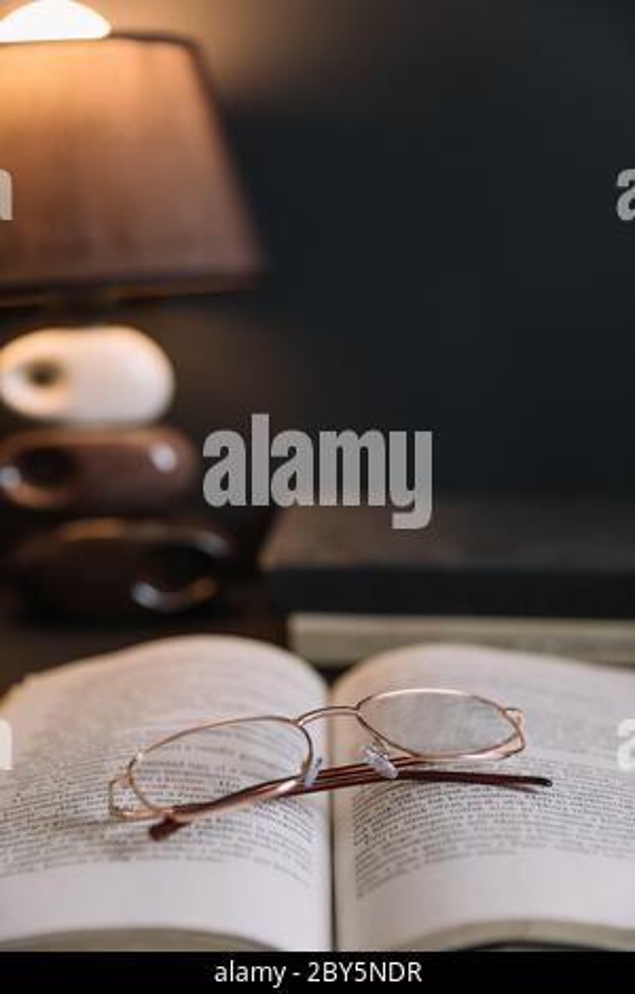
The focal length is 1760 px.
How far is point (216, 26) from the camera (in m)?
0.73
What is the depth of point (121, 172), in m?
0.70
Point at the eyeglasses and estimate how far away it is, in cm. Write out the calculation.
Location: (297, 762)
Edges: (111, 787), (521, 724)
Apparent size = √((521 − 111)² + (787 − 724)²) = 415 px
Actual size ≈ 13.5 cm
Depth = focal length × actual size / apparent size = 1760 × 13.5 / 415 = 57.3 cm
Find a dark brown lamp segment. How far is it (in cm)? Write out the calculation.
Location: (121, 567)
Edges: (11, 572), (227, 563)
Apparent size = √((227 − 11)² + (572 − 563)²) = 216 px
Actual size ≈ 9.4 cm
Depth = focal length × actual size / apparent size = 1760 × 9.4 / 216 = 76.6 cm
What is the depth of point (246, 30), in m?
0.74
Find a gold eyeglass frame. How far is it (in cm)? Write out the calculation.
Location: (337, 772)
Edges: (109, 794), (523, 739)
Apparent size = √((523 − 109)² + (794 − 739)²) = 418 px
Actual size ≈ 13.3 cm
Depth = focal length × actual size / apparent size = 1760 × 13.3 / 418 = 56.0 cm
